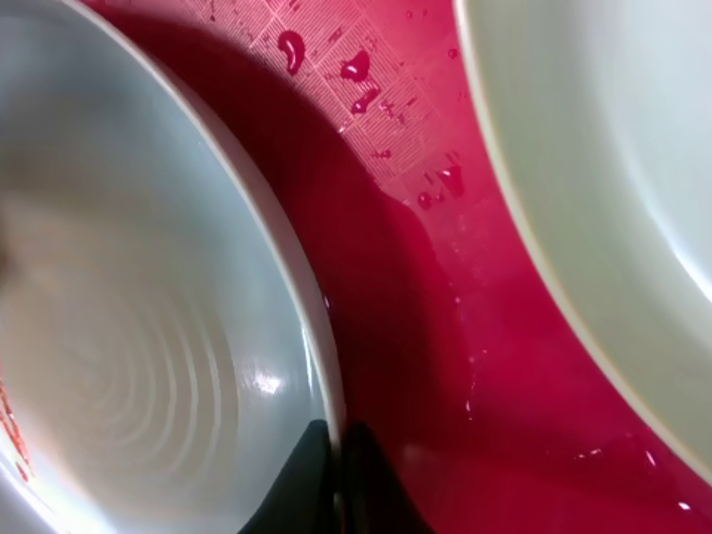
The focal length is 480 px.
Give me the range from the camera to the point at x=8, y=484. No need to be exact. 151 mm
How much distance lies between the point at x=589, y=123 and the point at x=442, y=36, point to point? No need to be exact. 28 mm
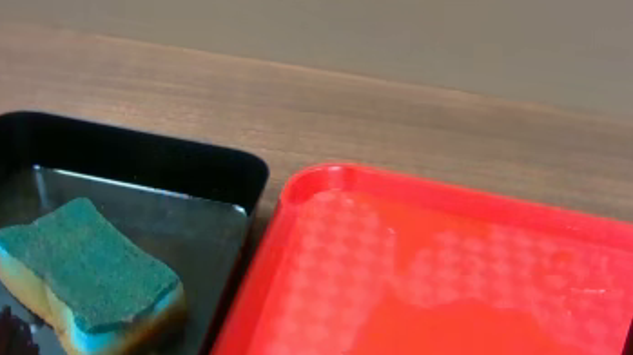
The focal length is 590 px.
Give me the range from the camera to the point at x=385, y=122. No need to be exact. 530 mm
How much distance lies between the point at x=584, y=229 and the point at x=385, y=122, point to point? No need to be exact. 194 mm
